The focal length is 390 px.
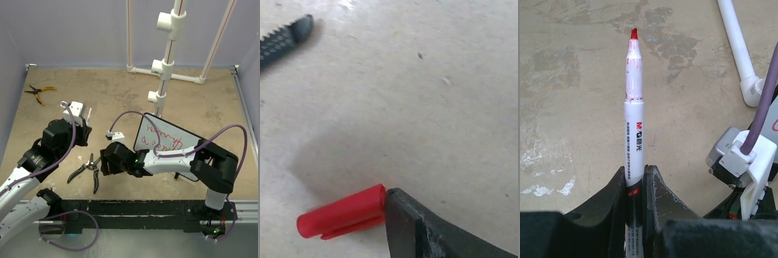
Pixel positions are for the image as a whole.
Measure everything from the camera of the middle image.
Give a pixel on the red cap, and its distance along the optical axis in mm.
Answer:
(340,212), 158 mm

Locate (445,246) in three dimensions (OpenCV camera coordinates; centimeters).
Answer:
(1.3, 2.7, 9.0)

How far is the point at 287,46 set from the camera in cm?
15.4

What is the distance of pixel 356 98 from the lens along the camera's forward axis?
0.158m

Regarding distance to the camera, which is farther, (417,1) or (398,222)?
(417,1)

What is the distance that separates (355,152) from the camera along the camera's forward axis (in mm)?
162

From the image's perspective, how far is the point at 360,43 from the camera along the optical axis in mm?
155

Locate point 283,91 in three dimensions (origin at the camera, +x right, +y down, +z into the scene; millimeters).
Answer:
(-46, -16, 164)

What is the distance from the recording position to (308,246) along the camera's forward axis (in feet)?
0.571

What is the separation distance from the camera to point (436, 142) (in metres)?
0.156

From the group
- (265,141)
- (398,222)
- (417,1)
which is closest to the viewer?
(398,222)

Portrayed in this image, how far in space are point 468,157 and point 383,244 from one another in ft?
0.170

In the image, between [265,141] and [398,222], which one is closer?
[398,222]

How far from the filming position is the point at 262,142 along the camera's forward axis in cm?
17.0

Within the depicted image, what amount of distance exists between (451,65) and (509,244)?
0.072 m

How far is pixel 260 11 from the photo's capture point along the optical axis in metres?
0.160

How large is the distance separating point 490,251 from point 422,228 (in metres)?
0.019
